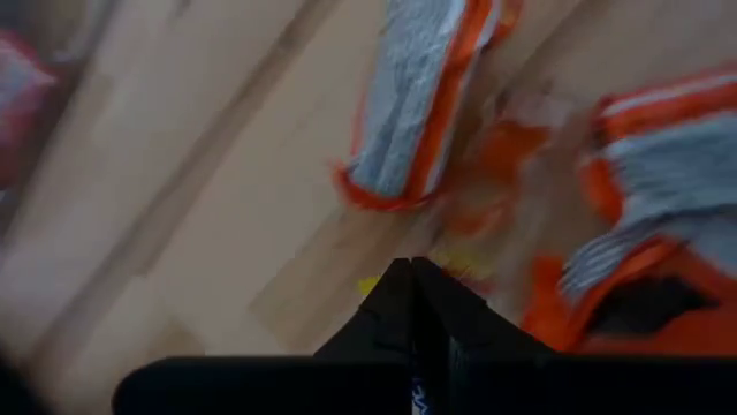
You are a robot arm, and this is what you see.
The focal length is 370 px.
[INFO] 3D dist the spot at pixel (180, 296) to the spot at pixel (304, 159): 82 millimetres
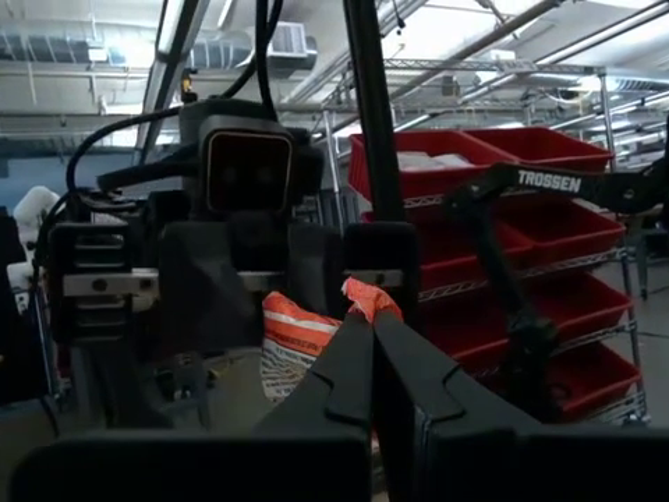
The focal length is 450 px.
[INFO] 3D dist the spot at pixel (126, 106) to the spot at pixel (424, 374): 5059 millimetres
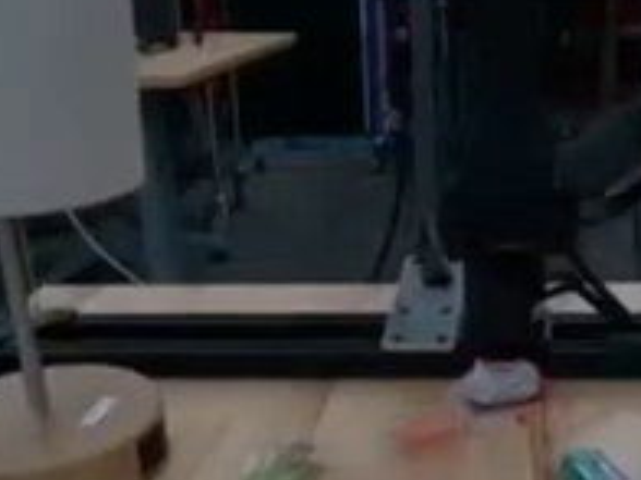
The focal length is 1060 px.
[INFO] 3D dist the spot at pixel (76, 262) to the spot at pixel (109, 27): 2759 millimetres
